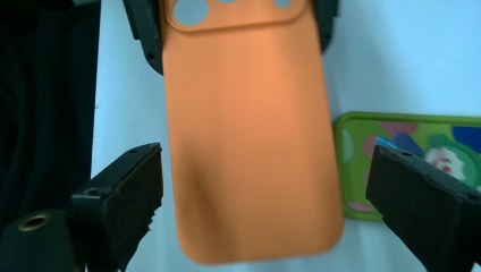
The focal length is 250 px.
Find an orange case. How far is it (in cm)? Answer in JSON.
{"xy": [258, 195], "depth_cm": 10.8}
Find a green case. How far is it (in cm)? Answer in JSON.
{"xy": [441, 138], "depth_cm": 16.6}
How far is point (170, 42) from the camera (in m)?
0.12
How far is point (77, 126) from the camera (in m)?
0.25
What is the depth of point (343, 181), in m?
0.16
